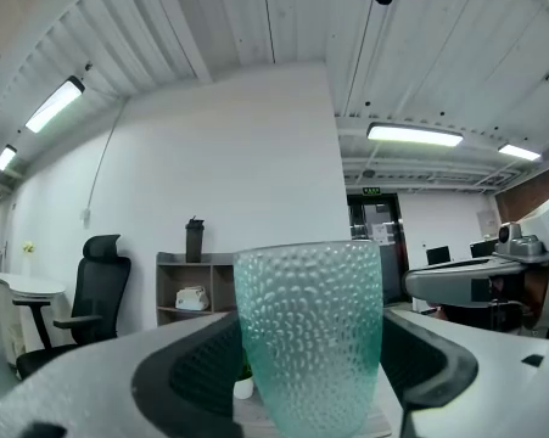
[request] From this vantage point, how far off is pixel <365, 71>?
[reply] 129 cm
[request] Quick one: depth of pixel <274, 252>?
[reply] 8 cm
[request] How far are pixel <357, 331> and pixel <433, 173> from each other?
[reply] 408 cm
[request] how far is pixel <395, 222> from pixel <274, 252> in real life
[reply] 397 cm
[request] How far does the camera sit from pixel <395, 222>?
[reply] 323 cm
